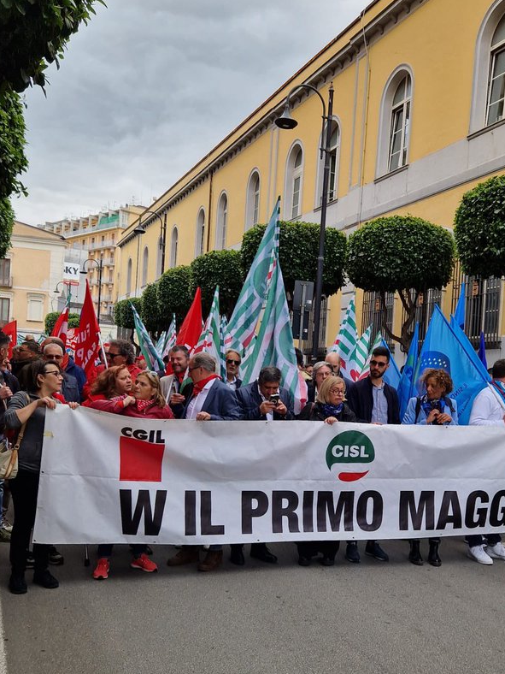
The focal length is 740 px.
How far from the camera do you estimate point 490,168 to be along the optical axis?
16.6m

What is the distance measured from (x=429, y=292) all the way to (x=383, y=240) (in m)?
3.82

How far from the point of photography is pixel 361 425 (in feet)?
21.2

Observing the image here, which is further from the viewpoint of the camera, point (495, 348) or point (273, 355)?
point (495, 348)

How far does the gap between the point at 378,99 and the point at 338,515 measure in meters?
18.4

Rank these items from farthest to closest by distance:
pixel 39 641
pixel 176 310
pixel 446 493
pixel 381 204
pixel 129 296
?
1. pixel 129 296
2. pixel 176 310
3. pixel 381 204
4. pixel 446 493
5. pixel 39 641

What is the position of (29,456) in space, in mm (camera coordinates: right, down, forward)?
(-1681, 906, 5631)

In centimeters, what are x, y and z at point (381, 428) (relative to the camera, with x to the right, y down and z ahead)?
(115, 82, 648)

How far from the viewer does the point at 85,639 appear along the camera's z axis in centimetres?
444

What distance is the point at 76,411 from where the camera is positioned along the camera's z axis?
5.81 metres

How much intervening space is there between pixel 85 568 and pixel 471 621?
312 cm

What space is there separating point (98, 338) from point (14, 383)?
1.68 metres

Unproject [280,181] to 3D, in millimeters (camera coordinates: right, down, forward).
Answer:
(1168, -6226, 30573)

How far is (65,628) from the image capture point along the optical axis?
15.2 ft

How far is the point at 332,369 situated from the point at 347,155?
17239 mm

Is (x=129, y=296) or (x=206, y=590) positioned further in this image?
(x=129, y=296)

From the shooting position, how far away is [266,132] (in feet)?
107

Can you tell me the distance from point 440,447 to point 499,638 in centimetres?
226

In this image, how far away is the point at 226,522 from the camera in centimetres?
601

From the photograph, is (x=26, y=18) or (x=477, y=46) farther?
(x=477, y=46)

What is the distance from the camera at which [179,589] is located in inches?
217

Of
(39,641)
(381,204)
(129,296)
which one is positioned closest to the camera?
(39,641)

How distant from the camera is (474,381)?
7.54 meters
